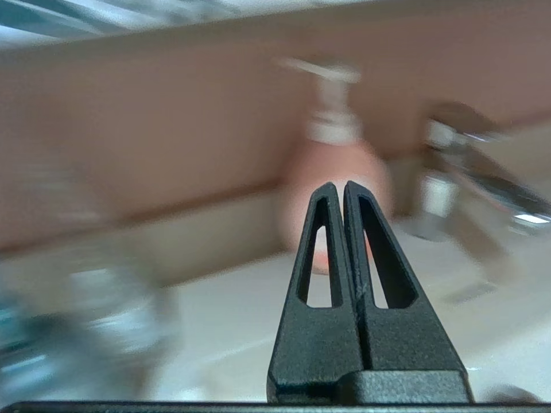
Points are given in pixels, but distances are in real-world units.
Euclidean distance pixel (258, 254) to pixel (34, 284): 8.7 in
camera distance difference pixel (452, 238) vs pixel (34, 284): 3.2 in
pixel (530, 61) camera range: 15.8 in
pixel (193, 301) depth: 16.7 in
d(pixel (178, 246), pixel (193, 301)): 2.5 in
